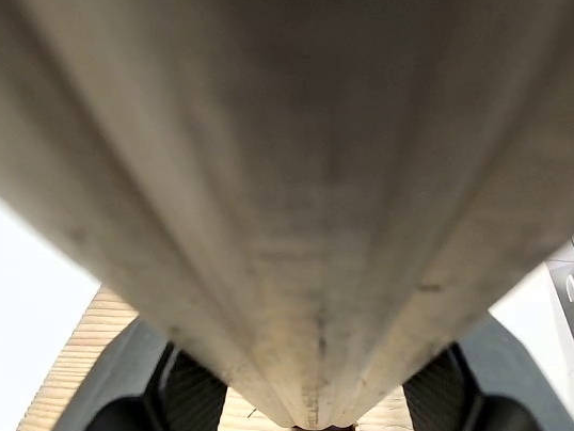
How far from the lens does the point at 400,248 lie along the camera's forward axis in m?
0.041

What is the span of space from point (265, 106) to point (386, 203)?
0.017 m

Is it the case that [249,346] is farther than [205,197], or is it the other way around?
[249,346]

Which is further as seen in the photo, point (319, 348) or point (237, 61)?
point (319, 348)

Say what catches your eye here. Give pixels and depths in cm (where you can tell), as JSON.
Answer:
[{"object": "seat board", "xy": [57, 381]}, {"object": "wooden leg", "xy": [304, 166], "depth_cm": 3.5}]

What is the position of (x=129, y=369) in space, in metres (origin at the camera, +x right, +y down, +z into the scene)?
(-0.027, 0.026, 0.055)

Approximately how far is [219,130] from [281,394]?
63mm

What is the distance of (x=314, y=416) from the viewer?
0.272 feet

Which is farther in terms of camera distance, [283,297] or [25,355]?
[25,355]

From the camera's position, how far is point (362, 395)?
71 millimetres

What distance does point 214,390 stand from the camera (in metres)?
0.071

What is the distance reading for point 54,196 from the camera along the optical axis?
0.040m

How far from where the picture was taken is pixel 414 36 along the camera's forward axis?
0.098ft

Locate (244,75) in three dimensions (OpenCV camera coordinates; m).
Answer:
(-0.004, -0.013, 0.032)

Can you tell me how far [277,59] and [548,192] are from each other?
33mm

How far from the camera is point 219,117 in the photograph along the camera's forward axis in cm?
3.4

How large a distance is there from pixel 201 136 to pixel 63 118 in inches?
0.57

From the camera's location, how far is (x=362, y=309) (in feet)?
0.160
